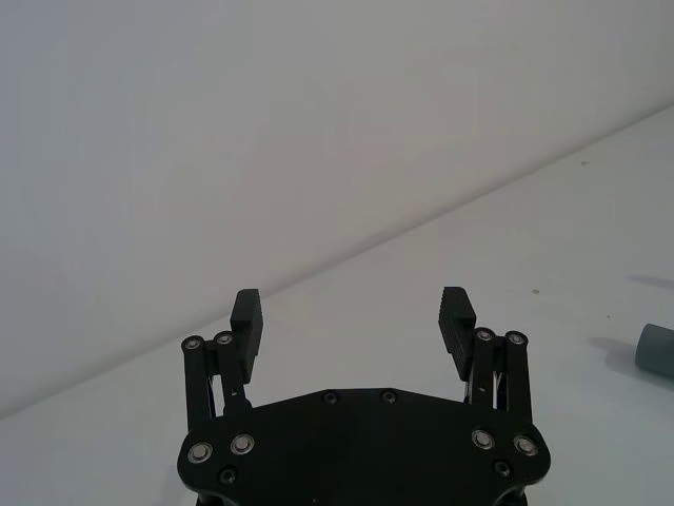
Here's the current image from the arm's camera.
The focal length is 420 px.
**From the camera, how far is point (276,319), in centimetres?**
41

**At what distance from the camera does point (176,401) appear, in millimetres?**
365

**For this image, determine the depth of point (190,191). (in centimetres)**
38

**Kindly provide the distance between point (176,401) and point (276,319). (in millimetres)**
115

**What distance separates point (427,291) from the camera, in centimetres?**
40

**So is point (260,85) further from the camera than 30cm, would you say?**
yes

